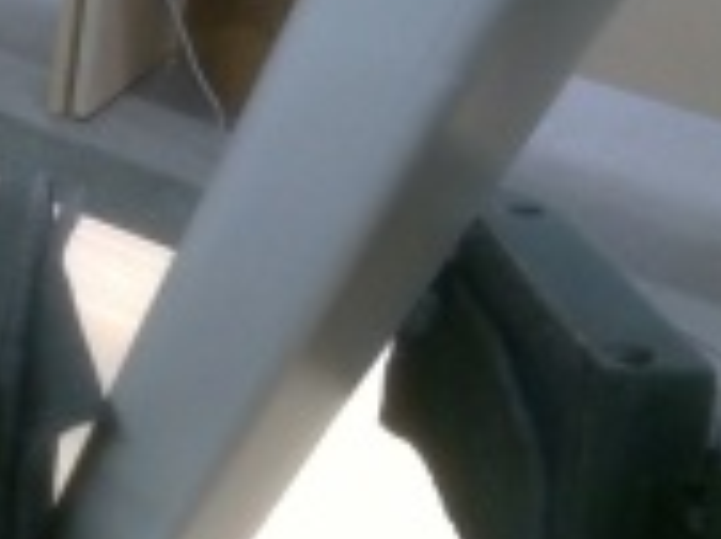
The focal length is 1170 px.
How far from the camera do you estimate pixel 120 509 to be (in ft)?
0.266

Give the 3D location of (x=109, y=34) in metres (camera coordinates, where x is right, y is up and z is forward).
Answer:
(-0.397, 0.372, 1.789)

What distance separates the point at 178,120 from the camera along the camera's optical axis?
190.8 centimetres

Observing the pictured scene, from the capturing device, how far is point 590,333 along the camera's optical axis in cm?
8.0

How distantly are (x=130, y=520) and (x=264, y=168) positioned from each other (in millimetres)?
29

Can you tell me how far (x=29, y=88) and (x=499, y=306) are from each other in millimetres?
1901

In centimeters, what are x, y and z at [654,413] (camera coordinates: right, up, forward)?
(1.8, -0.9, 7.8)

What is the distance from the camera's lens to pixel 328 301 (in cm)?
6.8

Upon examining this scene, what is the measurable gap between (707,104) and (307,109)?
5.185 feet

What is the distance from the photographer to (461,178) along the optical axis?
0.069 meters

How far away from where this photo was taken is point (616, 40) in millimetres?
1554

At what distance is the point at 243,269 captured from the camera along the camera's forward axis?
0.069m

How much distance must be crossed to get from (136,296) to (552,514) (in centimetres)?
39.2

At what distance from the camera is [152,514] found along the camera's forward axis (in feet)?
0.263

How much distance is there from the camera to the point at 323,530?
15.14 inches

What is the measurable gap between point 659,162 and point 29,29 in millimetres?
1167

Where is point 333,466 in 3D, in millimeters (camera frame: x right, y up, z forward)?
(-11, -67, 410)
